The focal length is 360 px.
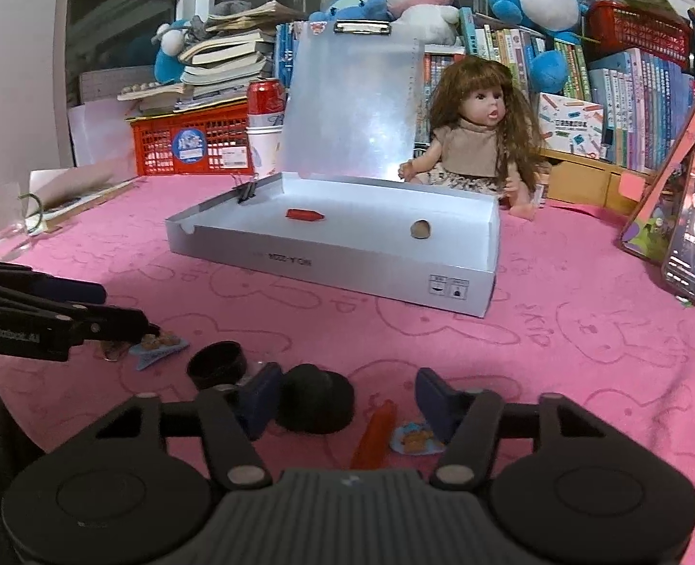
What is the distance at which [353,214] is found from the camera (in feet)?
1.351

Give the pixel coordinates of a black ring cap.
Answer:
(217, 364)

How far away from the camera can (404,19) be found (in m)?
0.545

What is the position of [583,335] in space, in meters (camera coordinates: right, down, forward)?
(0.170, 0.038, 0.216)

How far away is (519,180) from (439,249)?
0.682 ft

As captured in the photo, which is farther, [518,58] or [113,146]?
[113,146]

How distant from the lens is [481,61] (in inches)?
16.13

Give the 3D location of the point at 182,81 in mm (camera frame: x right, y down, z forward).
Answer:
(-342, -415, 598)

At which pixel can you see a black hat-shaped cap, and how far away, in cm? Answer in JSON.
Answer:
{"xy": [315, 403], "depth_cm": 14.6}

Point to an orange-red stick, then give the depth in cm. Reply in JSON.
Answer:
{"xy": [375, 434], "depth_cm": 14.9}

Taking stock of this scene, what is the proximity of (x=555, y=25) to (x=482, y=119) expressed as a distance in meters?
0.306

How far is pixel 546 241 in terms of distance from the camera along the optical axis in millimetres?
371

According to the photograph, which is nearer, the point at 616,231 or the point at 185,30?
the point at 616,231

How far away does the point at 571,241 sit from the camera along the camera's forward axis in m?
0.375

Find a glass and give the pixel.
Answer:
(6, 220)

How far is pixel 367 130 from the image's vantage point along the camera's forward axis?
53.5 centimetres

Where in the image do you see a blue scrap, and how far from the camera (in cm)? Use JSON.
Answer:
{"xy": [158, 353], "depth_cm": 19.2}

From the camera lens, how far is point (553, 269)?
0.306 metres

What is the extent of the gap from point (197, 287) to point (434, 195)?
29.9 cm

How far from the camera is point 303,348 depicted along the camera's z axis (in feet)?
0.688

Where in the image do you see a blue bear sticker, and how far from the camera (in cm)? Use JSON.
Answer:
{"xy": [416, 439], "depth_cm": 15.1}

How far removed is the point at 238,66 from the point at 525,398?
2.216ft

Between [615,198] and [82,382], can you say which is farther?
[615,198]
